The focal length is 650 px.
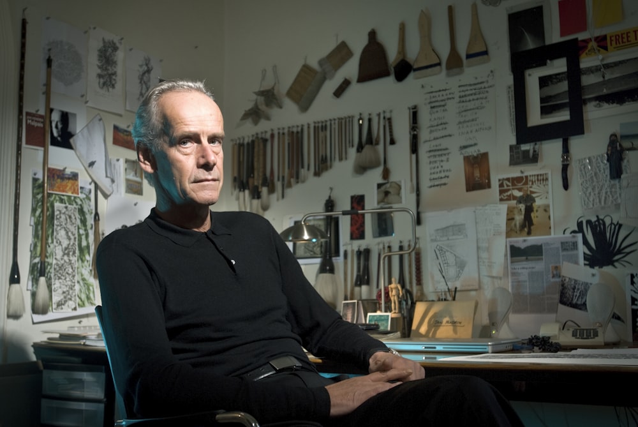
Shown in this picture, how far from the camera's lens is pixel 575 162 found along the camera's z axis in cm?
287

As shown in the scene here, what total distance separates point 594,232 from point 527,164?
433 mm

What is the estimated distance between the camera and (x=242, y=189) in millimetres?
4000

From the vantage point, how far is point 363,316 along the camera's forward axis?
296 centimetres

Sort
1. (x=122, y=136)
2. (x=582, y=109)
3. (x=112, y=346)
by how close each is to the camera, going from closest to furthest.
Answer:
(x=112, y=346) → (x=582, y=109) → (x=122, y=136)

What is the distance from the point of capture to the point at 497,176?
307cm

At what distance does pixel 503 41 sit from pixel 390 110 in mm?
675

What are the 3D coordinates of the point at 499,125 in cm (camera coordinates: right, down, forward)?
(87, -42, 310)

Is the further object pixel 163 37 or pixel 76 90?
pixel 163 37

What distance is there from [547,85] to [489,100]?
28 centimetres

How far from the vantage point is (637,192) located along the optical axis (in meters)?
2.70

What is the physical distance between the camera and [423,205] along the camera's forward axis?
3305 millimetres

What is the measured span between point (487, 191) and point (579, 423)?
3.60 feet

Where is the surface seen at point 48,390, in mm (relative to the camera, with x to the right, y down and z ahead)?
(-1180, 774, 2830)

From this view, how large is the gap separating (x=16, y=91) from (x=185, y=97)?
5.47ft

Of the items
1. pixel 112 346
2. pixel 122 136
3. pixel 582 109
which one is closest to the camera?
pixel 112 346

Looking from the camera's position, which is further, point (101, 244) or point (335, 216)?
point (335, 216)

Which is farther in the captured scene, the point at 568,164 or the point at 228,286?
the point at 568,164

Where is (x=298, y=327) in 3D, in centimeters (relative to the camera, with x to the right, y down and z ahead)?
(-6, 32, 183)

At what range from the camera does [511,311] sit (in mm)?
2957

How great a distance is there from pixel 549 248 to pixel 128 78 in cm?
238

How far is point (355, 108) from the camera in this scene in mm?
3613

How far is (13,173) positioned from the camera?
9.74 ft
